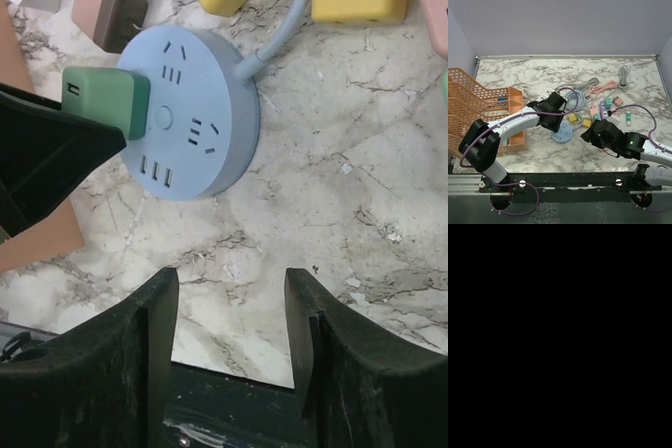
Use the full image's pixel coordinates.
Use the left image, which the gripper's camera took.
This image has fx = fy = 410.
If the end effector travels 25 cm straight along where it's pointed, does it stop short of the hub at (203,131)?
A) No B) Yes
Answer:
A) No
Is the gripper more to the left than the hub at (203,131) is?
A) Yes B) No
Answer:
B) No
